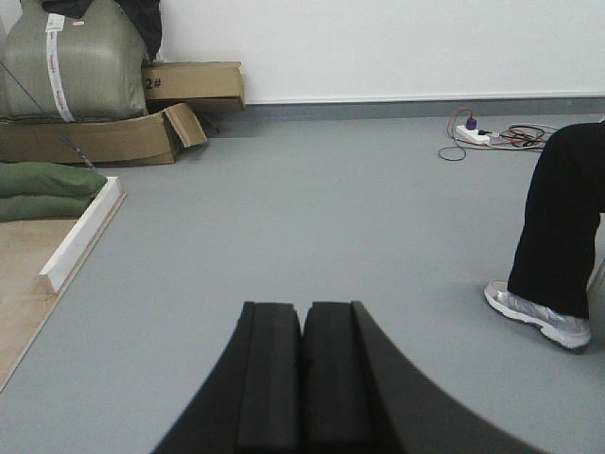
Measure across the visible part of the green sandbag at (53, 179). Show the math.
True size ≈ 12.7 cm
Opposite edges: (53, 163), (53, 194)
Size in the image = 194 − 163 = 31 px
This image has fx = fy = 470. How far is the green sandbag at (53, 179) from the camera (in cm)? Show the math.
Distance = focal length × true size / size in the image = 470 × 12.7 / 31 = 192.5 cm
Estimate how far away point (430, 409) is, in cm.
8.4
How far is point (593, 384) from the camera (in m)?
1.17
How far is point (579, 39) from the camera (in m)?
2.53
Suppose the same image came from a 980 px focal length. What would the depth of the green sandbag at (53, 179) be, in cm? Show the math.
Distance = focal length × true size / size in the image = 980 × 12.7 / 31 = 401.5 cm
